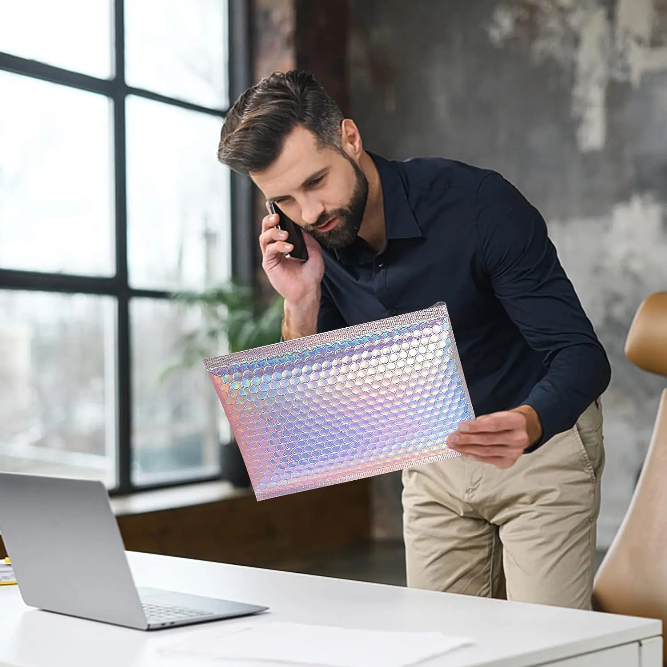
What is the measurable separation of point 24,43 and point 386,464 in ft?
12.1

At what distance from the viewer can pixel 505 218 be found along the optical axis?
1.72 metres

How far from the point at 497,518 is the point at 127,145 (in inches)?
140

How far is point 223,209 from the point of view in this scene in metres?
5.51

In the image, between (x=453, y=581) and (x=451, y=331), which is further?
(x=453, y=581)

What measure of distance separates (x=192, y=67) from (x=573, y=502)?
13.4 feet

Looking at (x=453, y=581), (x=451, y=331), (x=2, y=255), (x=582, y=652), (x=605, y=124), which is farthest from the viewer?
(x=605, y=124)

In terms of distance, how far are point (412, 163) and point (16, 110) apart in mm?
3062

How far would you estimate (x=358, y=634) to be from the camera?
3.59 ft

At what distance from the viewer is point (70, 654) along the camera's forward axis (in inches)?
41.7

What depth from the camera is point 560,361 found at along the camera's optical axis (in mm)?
1617

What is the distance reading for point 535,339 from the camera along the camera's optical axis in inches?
66.2

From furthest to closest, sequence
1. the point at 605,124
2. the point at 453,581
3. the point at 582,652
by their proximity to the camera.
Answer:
the point at 605,124, the point at 453,581, the point at 582,652

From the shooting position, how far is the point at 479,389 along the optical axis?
1845 mm

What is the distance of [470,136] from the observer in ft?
18.5

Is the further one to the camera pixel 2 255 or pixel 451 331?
pixel 2 255

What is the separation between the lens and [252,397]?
1.37 m

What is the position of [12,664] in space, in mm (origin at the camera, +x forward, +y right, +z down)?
(1021, -320, 330)

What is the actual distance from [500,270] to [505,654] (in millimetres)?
845

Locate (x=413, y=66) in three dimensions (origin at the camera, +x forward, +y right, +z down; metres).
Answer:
(5.84, 0.46, -1.52)

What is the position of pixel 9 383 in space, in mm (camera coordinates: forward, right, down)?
(4406, -1396, 214)

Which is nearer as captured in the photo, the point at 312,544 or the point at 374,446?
the point at 374,446

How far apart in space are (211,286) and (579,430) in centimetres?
343
